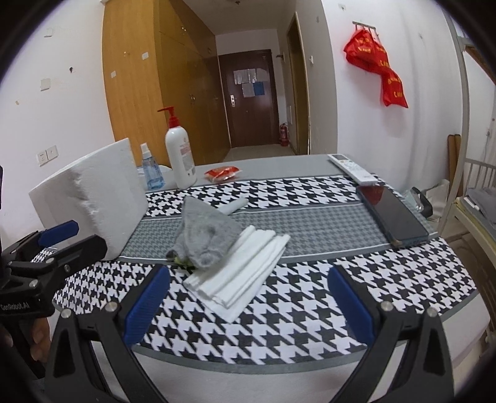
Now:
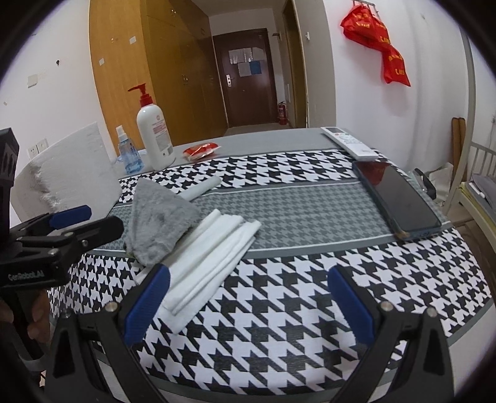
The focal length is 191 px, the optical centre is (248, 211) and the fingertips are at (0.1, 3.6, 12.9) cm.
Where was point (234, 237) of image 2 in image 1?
[270, 247]
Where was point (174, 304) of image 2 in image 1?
[228, 299]
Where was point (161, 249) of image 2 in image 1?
[216, 255]
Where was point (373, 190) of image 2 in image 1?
[373, 210]
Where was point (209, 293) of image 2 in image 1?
[255, 289]
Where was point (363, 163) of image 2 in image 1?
[364, 188]
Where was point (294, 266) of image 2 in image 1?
[318, 267]
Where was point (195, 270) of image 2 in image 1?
[242, 271]
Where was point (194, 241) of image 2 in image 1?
[237, 250]
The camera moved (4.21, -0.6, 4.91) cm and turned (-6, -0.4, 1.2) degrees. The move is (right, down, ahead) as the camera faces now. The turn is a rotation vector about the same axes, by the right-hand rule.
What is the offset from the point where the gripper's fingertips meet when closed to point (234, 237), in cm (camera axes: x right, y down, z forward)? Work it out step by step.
Same point in image 1: (270, 247)
Lens distortion: small
Without the rotation = (270, 247) rotated by (6, 0.4, -1.2) degrees = (272, 226)
Disparity in x = 272 - 234 = 38 px
Pixels from centre = 272 - 248 = 24 px
Depth = (focal length · move right - pixels from centre · move ahead) / disparity = (191 · 4.21 - 24 · 4.91) / 38 = (804.11 - 117.84) / 38 = 686.27 / 38 = 18.1 cm
Right of the camera = (x - centre x) · depth / focal length = (234 - 248) · 18.1 / 191 = -1.3 cm
Down from the camera = (y - centre y) · depth / focal length = (237 - 211) · 18.1 / 191 = 2.5 cm
Offset = (right, down, depth) - fingertips = (-1.3, 2.5, 18.1) - (0.1, 3.6, 12.9) = (-1.4, -1.1, 5.2) cm
Would closing now pinch that exact spot? no
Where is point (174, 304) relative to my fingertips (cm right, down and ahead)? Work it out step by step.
Same point in image 1: (228, 299)
Lens distortion: too large to triangulate
Depth by eye ≈ 13.0 cm
Right of the camera ≈ -5.9 cm
Down from the camera ≈ 7.5 cm
Offset = (right, down, depth) - fingertips = (-5.9, 7.5, 13.0) - (0.1, 3.6, 12.9) = (-6.0, 3.9, 0.1) cm
Would closing now pinch that exact spot? no
